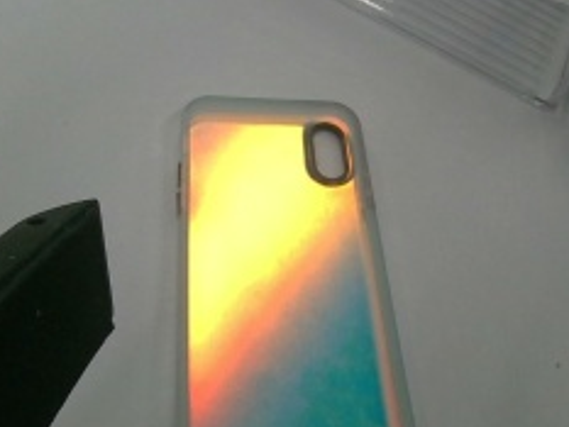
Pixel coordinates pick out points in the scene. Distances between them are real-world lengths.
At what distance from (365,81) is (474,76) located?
6.1 centimetres

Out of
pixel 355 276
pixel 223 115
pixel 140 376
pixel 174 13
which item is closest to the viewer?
pixel 140 376

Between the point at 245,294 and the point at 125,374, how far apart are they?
4.7 cm

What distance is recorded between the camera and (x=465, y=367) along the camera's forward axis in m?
0.19

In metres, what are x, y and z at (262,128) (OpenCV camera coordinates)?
(-0.009, -0.036, 0.225)

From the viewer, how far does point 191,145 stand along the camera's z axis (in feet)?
0.71

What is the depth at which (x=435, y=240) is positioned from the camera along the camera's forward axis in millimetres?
212

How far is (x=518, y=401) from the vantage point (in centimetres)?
18.4

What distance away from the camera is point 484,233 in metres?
0.22

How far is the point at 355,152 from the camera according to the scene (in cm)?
22.7

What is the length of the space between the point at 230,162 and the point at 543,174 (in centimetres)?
14.3

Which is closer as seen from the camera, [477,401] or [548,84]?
[477,401]

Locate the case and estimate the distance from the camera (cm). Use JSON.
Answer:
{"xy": [289, 296], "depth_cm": 19.0}

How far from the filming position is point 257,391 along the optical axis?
0.17 meters

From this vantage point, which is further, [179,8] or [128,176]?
[179,8]

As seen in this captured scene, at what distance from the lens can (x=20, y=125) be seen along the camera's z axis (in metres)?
0.21

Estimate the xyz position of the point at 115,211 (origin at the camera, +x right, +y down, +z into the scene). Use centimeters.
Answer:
(-6.1, -0.1, 19.5)

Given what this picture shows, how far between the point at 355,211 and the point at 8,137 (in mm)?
136
